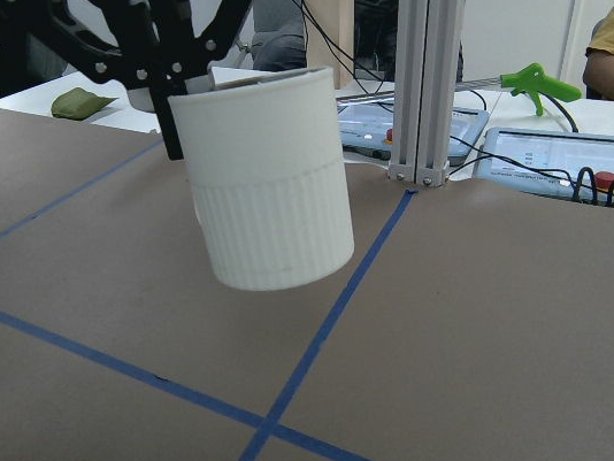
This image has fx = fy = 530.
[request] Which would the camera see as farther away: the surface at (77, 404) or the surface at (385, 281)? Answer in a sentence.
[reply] The surface at (385, 281) is farther.
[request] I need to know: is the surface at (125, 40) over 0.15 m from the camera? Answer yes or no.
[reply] yes
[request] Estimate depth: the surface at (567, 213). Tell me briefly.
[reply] Roughly 0.583 m from the viewpoint.
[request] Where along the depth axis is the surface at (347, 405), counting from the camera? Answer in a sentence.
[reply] It's about 0.379 m away.
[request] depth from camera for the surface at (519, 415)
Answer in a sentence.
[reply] The surface at (519, 415) sits about 0.367 m away.
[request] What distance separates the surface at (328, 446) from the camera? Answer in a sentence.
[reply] The camera is 0.350 m from the surface at (328, 446).
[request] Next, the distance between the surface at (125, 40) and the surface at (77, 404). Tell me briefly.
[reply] Close to 0.271 m.
